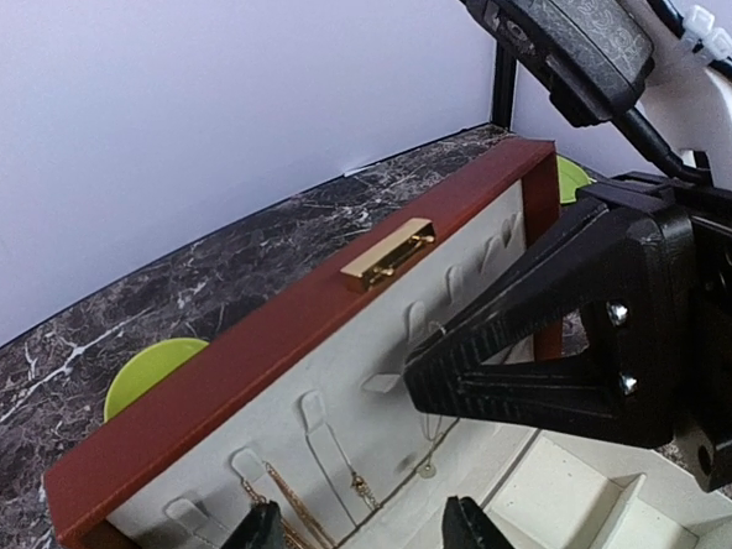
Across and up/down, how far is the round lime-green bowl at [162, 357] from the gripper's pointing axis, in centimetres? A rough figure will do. left: 17 centimetres, down: 10 centimetres
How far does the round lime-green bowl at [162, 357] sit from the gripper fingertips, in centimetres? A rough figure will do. about 29 centimetres
